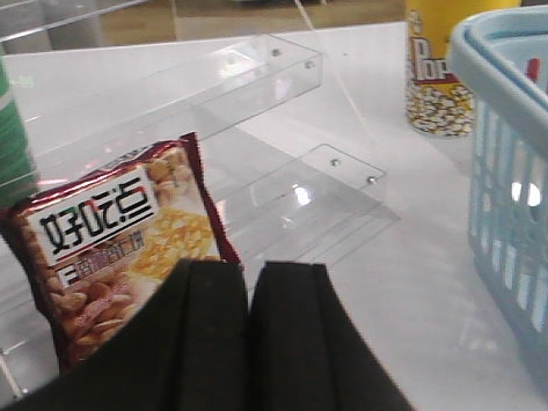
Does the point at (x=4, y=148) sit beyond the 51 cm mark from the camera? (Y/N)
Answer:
N.
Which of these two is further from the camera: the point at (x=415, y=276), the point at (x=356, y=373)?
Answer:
The point at (x=415, y=276).
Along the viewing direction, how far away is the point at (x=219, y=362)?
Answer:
8.4 cm.
